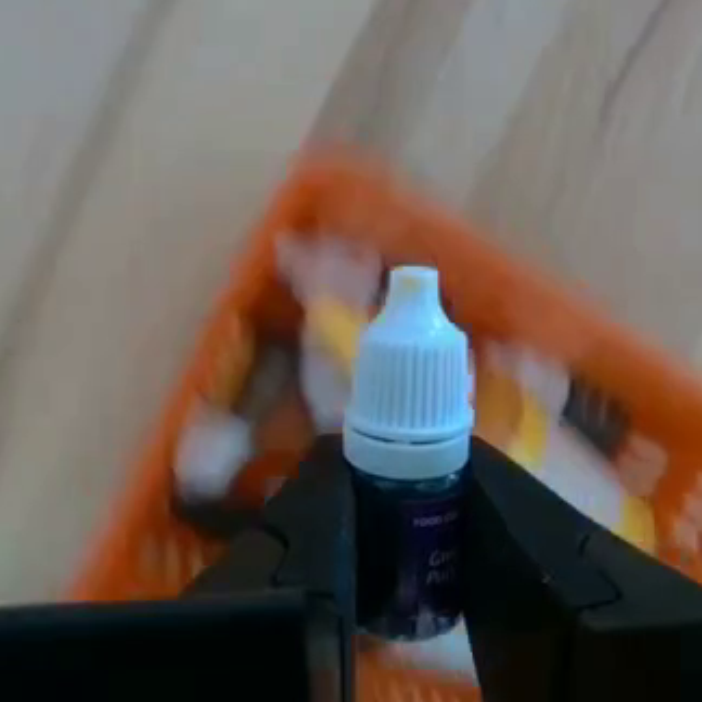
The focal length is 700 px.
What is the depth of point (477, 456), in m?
0.096
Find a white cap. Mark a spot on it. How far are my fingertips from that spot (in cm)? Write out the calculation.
Where the fingertips would meet: at (404, 461), depth ≈ 11.0 cm
White cap: at (410, 369), depth ≈ 8.5 cm
Ahead = object depth − fingertip depth = 8.5 − 11.0 = -2.5 cm
Right of the fingertips ≈ -0.2 cm
Down from the fingertips ≈ -1.5 cm
Straight-line distance = √(ahead² + right² + down²) = √((-2.5)² + (-0.2)² + (-1.5)²) = 2.9 cm
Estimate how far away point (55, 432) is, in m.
0.176
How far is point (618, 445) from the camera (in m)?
0.189
